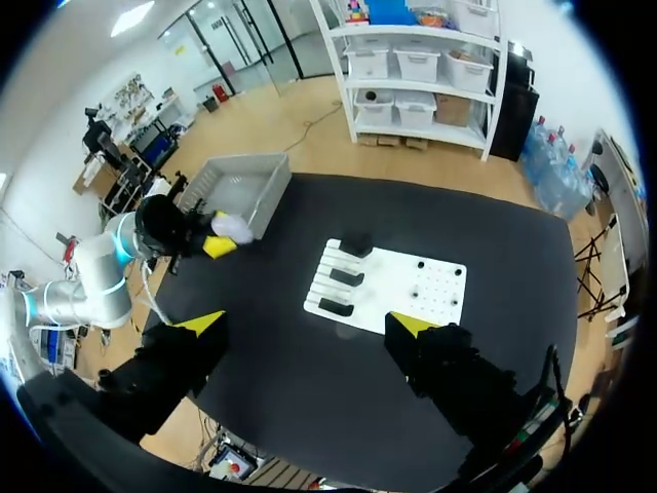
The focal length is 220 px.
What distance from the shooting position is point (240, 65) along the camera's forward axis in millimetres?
2783

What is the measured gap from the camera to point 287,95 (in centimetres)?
263.8

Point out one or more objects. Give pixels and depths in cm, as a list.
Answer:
- board [406, 293]: 36.4 cm
- box [234, 184]: 66.7 cm

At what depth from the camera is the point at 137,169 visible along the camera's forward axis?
160.2 centimetres

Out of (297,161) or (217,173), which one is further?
(297,161)

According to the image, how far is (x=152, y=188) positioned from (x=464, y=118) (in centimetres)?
312.9

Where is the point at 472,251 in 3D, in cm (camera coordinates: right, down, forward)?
(32.1, 2.3, 35.9)

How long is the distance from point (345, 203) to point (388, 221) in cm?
11.2

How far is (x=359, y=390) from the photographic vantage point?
0.308m

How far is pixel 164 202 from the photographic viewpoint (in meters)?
0.274

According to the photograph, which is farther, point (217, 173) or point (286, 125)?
point (286, 125)

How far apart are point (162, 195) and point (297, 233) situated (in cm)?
30.5

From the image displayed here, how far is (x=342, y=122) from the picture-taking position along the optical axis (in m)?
1.934

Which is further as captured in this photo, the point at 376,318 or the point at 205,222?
the point at 376,318

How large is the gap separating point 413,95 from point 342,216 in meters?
1.446

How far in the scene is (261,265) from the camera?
48.5 centimetres

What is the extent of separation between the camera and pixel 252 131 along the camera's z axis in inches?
92.24

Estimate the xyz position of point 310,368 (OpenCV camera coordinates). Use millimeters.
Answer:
(-9, 237, 352)
